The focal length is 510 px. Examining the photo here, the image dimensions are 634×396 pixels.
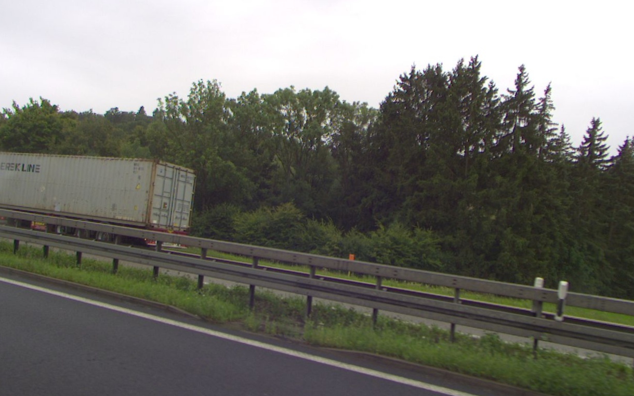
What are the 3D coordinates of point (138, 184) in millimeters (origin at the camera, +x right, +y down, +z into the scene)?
(-7108, -508, 20222)

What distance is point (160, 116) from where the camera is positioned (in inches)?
2141

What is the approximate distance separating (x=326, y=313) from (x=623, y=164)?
5040 centimetres

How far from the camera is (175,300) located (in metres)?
9.75

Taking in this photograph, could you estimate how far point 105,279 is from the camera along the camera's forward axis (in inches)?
433

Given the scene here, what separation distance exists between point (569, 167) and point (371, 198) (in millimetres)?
18704

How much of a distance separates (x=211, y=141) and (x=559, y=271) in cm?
3462

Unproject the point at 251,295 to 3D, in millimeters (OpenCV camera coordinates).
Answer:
(-1347, 1920, 10329)

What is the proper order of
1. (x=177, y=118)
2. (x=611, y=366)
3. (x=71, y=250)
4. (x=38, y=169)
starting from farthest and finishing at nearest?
1. (x=177, y=118)
2. (x=38, y=169)
3. (x=71, y=250)
4. (x=611, y=366)

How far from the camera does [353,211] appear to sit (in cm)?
5678

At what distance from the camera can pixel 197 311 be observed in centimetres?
933

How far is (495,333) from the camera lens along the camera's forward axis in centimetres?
944

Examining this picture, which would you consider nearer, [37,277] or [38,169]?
[37,277]

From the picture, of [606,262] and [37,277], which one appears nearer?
[37,277]

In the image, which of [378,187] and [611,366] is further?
[378,187]

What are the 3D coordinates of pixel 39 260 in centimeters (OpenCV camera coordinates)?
(-723, 156, 1299)

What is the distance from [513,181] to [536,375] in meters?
40.0

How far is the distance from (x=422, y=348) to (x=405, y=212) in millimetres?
44046

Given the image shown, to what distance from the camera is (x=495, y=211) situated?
1701 inches

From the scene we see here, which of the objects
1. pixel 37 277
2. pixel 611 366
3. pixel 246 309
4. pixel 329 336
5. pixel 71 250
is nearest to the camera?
pixel 611 366

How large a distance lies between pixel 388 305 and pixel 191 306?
145 inches

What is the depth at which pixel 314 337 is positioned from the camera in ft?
26.5

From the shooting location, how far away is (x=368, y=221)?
55424 mm
